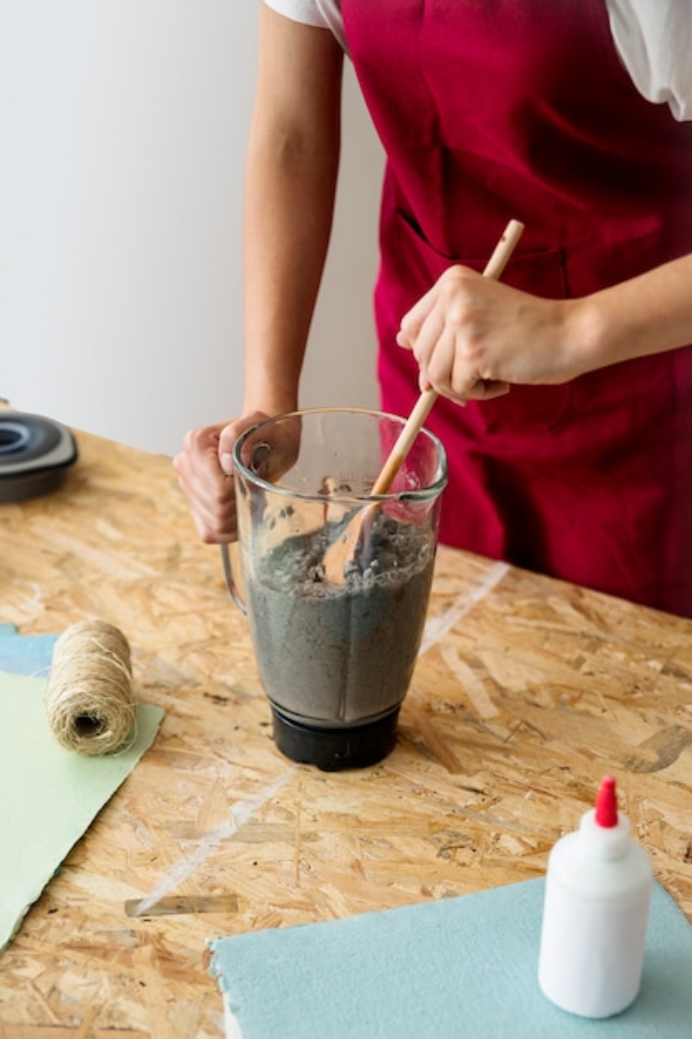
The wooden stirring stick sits 4.0 ft from the camera.
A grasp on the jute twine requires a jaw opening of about 0.2 ft.
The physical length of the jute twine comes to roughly 0.3 ft.
